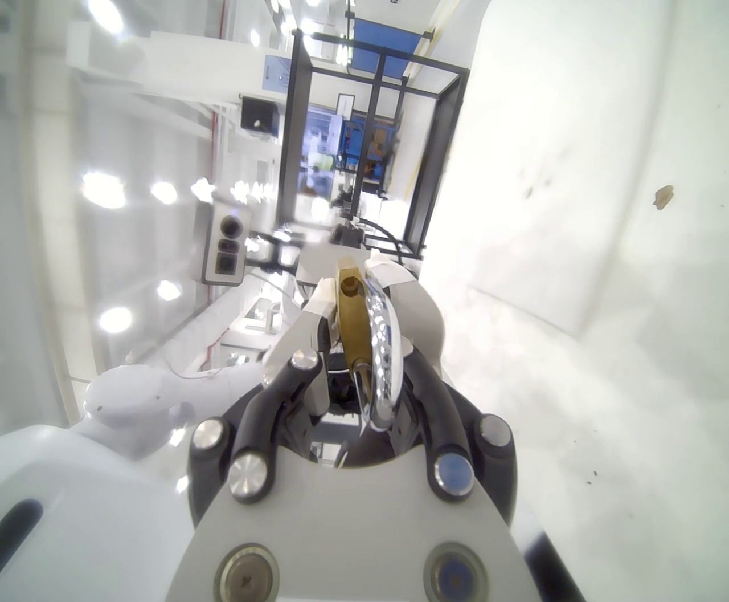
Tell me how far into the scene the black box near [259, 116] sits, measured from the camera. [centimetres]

377 cm

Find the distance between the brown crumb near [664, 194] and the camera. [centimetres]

15 cm

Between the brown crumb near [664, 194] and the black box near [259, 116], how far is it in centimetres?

463 cm

